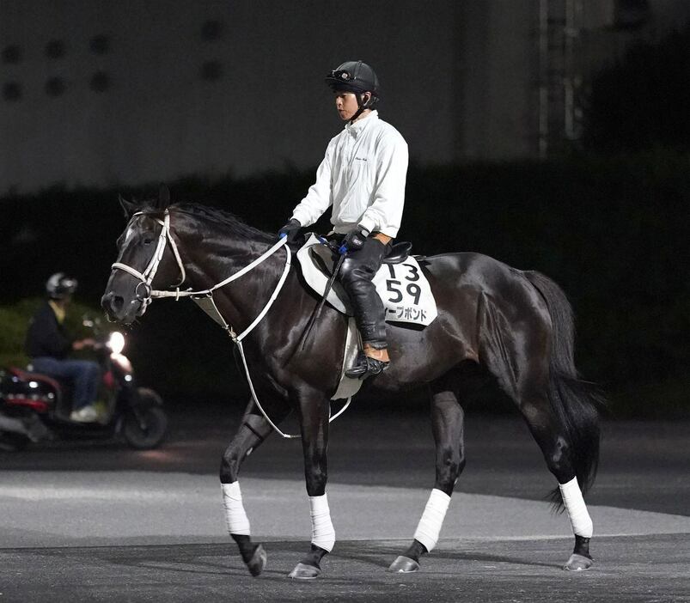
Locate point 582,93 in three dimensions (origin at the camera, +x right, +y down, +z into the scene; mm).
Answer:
(3884, -3413, 56312)

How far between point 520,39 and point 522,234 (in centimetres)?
940

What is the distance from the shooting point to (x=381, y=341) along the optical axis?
62.5 feet

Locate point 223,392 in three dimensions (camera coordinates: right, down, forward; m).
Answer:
(-2.00, 1.50, 56.87)

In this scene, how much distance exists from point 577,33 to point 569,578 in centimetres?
3987

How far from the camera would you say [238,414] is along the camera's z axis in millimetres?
49312

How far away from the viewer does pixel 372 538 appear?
2219 centimetres

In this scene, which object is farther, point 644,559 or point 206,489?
point 206,489

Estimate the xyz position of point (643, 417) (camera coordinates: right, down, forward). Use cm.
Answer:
(398, 156, 4594)

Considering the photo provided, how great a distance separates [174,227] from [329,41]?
44.4 metres

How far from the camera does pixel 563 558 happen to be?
2011cm

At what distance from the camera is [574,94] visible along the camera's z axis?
2224 inches

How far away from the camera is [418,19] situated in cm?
6000

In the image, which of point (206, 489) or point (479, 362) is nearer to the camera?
point (479, 362)

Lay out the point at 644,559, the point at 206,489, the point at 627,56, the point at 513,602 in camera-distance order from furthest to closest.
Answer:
the point at 627,56 → the point at 206,489 → the point at 644,559 → the point at 513,602

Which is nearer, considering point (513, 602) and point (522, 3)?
point (513, 602)

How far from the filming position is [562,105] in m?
57.0

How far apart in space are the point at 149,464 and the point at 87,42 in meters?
36.7

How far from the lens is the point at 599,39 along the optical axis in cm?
5831

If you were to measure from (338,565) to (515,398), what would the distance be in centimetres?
167

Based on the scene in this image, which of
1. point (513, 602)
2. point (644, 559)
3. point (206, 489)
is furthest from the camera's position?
point (206, 489)

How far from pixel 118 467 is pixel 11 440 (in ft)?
13.7

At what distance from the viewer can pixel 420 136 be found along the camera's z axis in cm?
5959
